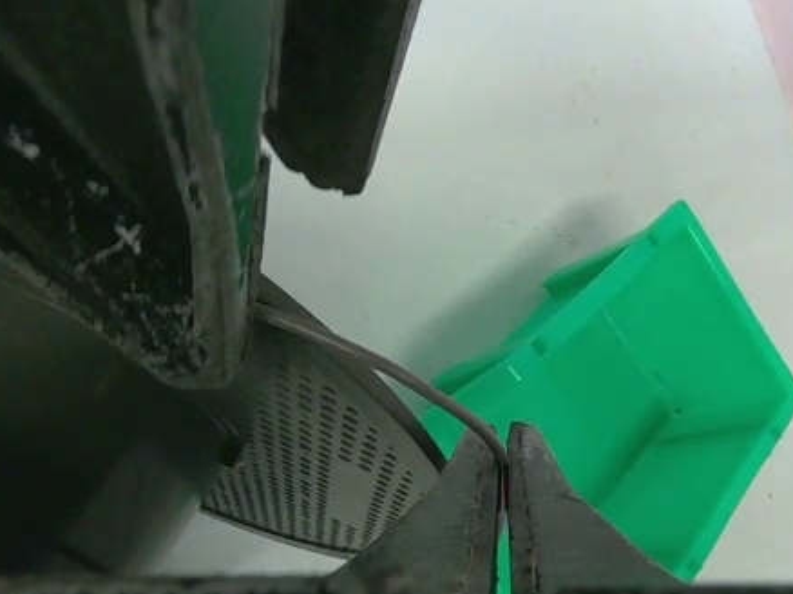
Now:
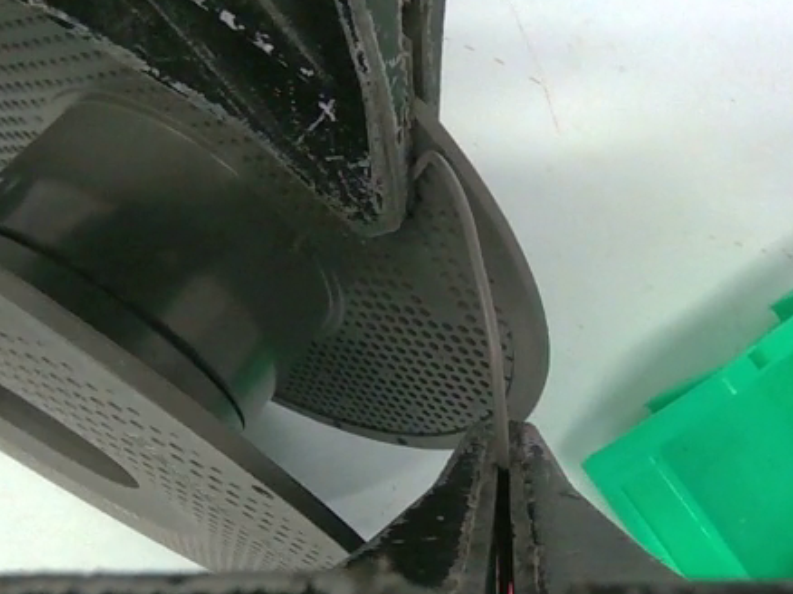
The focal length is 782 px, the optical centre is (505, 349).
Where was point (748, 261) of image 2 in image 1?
[522, 240]
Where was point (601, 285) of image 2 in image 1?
[385, 266]
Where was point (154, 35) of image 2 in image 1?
moved
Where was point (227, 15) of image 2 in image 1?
moved
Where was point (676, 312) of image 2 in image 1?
[457, 291]
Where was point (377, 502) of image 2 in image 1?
hidden
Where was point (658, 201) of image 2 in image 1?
[438, 181]
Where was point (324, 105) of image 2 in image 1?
moved
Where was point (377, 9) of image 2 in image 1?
moved
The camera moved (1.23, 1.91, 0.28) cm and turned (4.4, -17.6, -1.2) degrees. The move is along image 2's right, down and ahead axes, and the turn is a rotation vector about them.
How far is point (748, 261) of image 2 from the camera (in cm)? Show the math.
Match in image 1: (522, 240)
Lens distortion: small
With the camera's turn undone = (522, 240) rotated by (-4.4, 17.6, 1.2) degrees = (773, 300)
Shift in y = 300 − 261 = 39 px
Pixels from centre = 300 − 349 = -49 px
Depth = (focal length × move down − pixels from centre × move ahead) / shift = (782 × 1.91 − (-49) × 0.28) / 39 = (1493.62 − (-13.72)) / 39 = 1507.34 / 39 = 38.6 cm
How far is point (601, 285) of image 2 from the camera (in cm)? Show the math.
Match in image 1: (385, 266)
Lens distortion: small
With the camera's turn undone = (385, 266) rotated by (-4.4, 17.6, 1.2) degrees = (628, 327)
Shift in y = 327 − 285 = 42 px
Pixels from centre = 327 − 349 = -22 px
Depth = (focal length × move down − pixels from centre × move ahead) / shift = (782 × 1.91 − (-22) × 0.28) / 42 = (1493.62 − (-6.16)) / 42 = 1499.78 / 42 = 35.7 cm
